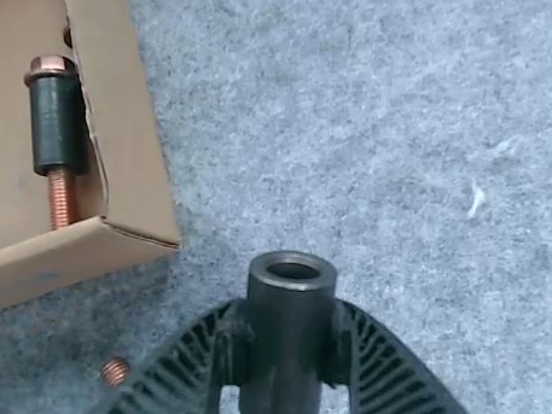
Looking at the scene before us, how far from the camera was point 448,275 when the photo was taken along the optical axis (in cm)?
17.6

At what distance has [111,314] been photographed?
8.09 inches

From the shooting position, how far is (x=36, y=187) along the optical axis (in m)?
0.222

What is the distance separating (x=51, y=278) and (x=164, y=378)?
0.108 metres

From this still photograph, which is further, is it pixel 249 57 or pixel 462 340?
pixel 249 57

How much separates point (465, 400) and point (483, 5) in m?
0.135

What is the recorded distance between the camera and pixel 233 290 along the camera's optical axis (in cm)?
19.5

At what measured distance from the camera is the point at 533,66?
0.181 m

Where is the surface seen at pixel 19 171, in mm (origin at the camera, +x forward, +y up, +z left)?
(226, 14, 101)

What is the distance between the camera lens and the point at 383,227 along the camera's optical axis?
0.185 m

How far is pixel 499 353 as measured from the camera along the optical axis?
168 millimetres

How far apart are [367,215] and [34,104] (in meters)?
0.128

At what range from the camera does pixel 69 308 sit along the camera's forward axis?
21.0 cm

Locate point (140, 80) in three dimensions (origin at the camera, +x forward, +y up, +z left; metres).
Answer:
(0.213, 0.048, 0.051)

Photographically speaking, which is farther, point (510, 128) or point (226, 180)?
point (226, 180)

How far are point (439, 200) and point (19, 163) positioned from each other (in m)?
0.164

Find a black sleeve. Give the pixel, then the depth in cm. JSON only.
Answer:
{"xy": [292, 284], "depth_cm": 11.2}

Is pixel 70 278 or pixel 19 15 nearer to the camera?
pixel 70 278
